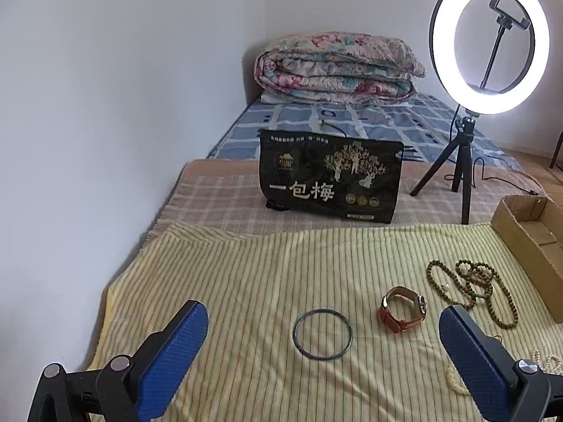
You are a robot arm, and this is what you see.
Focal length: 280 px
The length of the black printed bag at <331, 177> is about 23.5 centimeters.
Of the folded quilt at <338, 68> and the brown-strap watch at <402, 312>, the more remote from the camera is the folded quilt.
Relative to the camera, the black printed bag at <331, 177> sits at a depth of 45.9 centimeters.
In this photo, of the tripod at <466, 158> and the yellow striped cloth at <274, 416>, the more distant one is the tripod.
